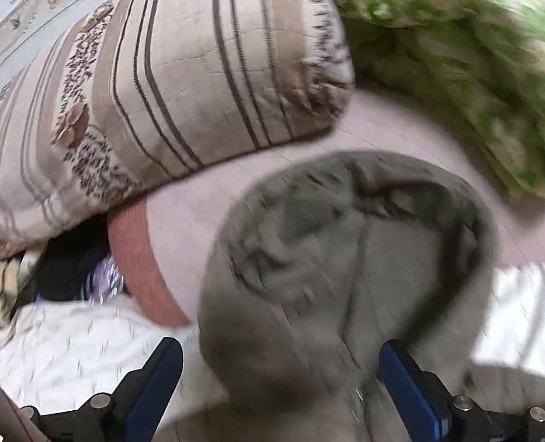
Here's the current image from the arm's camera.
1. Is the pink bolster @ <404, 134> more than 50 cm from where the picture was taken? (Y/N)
N
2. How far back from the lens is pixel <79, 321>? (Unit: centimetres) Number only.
36.6
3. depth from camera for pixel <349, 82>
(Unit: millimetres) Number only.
247
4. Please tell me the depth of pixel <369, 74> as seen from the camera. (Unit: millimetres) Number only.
384
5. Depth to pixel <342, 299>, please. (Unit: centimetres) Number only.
26.7
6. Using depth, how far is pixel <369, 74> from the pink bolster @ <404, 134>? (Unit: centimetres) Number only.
14.9
